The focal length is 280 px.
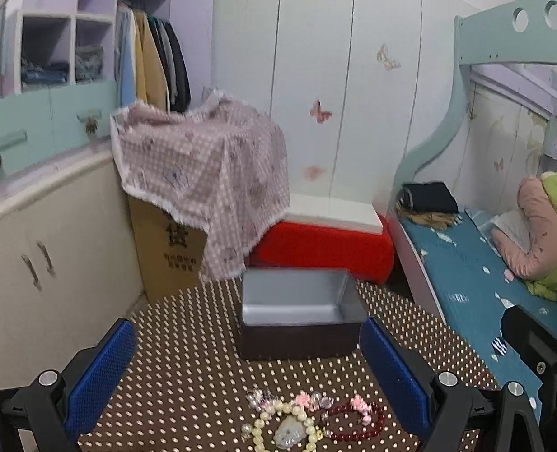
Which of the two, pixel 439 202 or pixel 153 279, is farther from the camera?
pixel 439 202

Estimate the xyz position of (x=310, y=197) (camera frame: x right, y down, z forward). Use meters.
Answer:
(0.186, -0.168, 1.631)

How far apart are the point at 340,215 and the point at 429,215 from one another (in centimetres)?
49.1

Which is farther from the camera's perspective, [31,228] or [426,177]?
[426,177]

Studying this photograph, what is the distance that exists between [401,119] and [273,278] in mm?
1442

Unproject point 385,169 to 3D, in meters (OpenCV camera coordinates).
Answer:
(0.636, -0.336, 1.560)

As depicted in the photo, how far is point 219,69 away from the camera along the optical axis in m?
1.391

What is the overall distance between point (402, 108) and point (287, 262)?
3.590 ft

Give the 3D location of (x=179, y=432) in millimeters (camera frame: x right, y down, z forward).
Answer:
(-93, 204, 208)

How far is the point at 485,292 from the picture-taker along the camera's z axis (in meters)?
0.894

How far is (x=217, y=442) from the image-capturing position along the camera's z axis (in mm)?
205

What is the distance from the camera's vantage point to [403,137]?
1.455m

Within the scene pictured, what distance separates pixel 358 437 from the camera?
217 mm

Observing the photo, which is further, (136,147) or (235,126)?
(235,126)

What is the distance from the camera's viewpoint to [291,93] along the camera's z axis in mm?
1432

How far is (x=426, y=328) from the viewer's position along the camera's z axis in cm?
36.5

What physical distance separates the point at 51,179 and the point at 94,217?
227 millimetres

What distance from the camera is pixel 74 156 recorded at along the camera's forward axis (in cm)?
79.6

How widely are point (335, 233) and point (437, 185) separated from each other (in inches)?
26.64

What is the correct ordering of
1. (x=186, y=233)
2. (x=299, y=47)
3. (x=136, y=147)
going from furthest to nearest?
(x=299, y=47), (x=186, y=233), (x=136, y=147)

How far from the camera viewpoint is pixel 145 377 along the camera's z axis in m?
0.258

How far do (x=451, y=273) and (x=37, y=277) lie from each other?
1.480 m

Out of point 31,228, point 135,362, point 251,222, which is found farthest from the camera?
point 251,222
